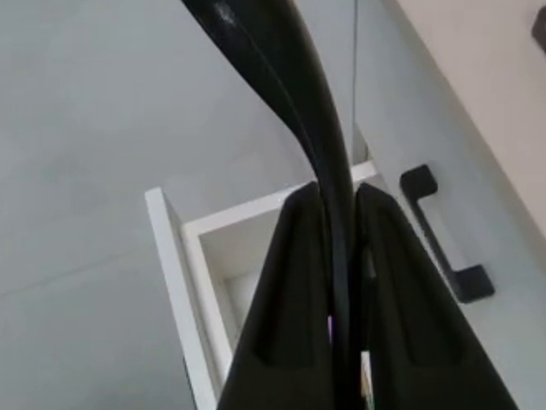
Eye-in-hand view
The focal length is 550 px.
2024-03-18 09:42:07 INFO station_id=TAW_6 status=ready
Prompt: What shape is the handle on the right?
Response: It is a thin, straight bar with wider, blocky ends.

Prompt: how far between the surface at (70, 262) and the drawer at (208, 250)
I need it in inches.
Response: 26 inches.

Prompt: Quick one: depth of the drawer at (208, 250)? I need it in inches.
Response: 23 inches.

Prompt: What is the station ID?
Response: TAW_6

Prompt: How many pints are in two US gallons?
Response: 16 pints

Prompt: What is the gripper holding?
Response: It is holding a long, glossy black object that curves toward the top.

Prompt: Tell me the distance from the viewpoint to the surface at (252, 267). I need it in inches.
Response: 26 inches.

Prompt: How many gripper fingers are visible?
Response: Two

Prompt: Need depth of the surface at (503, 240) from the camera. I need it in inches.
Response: 12 inches.

